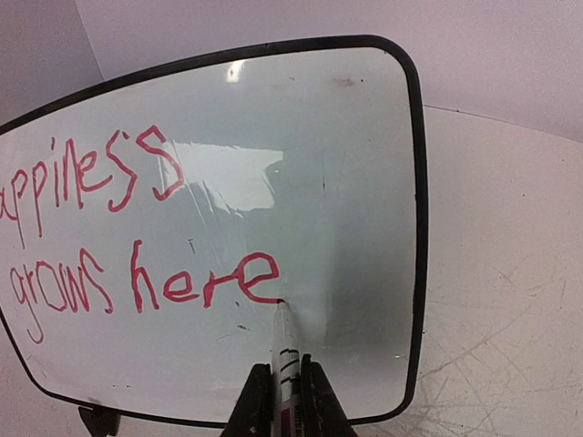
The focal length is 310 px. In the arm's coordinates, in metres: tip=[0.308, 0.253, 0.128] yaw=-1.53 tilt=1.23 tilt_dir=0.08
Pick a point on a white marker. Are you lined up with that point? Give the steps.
White marker: pixel (284, 352)
Going straight down, the gripper lands at: (310, 421)
Offset right in the picture ≈ -0.003 m
Offset up in the picture ≈ 0.007 m
Picture right, in the arm's axes = (cos(yaw), sin(yaw)) = (cos(-1.53), sin(-1.53)) = (0.041, -0.999)
Picture up, in the arm's axes = (-sin(yaw), cos(yaw)) = (0.999, 0.041)
Move = offset right * picture right + offset up * picture up = -0.003 * (0.041, -0.999) + 0.007 * (0.999, 0.041) = (0.007, 0.003) m
Goal = tip + move = (0.308, 0.253) + (0.007, 0.003) = (0.315, 0.256) m
Distance to move = sqrt(0.007^2 + 0.003^2) = 0.008 m
Lined up (within 0.02 m)? 0.008 < 0.02, so yes
